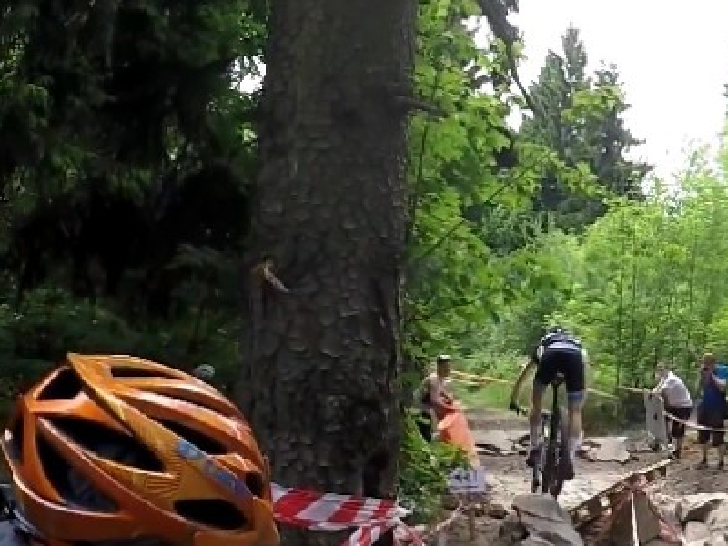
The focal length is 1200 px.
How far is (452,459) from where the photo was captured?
331 inches

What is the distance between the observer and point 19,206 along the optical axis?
6.24 m

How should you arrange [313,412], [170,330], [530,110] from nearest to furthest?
1. [313,412]
2. [530,110]
3. [170,330]

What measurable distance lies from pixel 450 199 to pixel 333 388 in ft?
10.9

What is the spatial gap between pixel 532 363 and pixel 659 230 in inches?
552

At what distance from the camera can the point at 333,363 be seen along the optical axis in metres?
4.21

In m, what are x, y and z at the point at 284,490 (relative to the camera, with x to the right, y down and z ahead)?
(-0.27, 0.75, 4.16)

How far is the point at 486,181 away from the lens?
7808 mm

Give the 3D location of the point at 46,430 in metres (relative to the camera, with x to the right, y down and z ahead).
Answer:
(-0.48, 0.24, 1.82)

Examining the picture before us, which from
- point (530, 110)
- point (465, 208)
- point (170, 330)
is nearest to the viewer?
point (530, 110)

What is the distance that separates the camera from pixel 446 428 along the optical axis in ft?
34.3

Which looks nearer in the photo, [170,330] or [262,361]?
[262,361]

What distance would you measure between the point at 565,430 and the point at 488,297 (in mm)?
4237

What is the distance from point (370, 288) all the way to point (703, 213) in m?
22.0

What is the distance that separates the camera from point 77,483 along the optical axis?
1.80 meters

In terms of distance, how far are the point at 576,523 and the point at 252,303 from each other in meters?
7.19

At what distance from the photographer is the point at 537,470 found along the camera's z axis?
1229 cm

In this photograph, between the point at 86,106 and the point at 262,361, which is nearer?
the point at 262,361

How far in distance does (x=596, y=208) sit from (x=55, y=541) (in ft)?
130

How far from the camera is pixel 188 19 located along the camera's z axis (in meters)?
6.23

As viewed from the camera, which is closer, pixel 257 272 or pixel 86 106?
pixel 257 272

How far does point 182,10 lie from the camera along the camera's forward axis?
621cm

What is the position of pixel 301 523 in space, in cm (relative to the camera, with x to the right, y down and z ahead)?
(-21, 85, 410)
